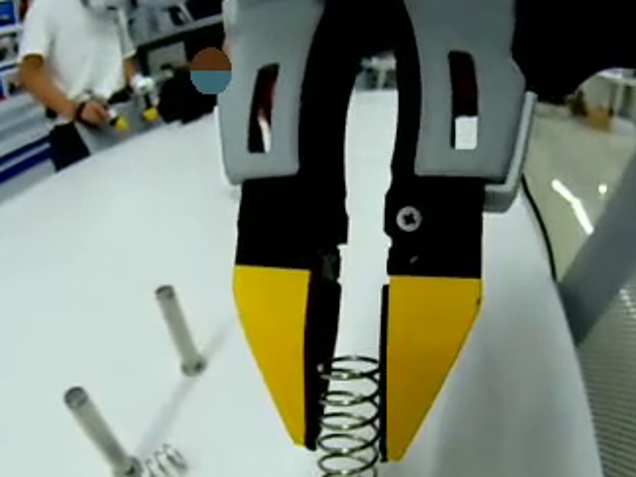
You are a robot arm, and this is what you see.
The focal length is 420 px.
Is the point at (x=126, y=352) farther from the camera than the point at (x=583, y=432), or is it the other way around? the point at (x=126, y=352)
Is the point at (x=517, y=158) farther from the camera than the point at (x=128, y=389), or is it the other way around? the point at (x=128, y=389)
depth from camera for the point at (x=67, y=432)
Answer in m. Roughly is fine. The camera is 0.20 m from the point at (x=67, y=432).
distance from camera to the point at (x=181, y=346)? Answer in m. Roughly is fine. Roughly 0.23 m from the viewpoint.
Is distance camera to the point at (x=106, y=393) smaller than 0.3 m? yep
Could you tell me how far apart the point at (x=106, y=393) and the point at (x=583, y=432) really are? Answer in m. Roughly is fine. The distance is about 0.28 m.
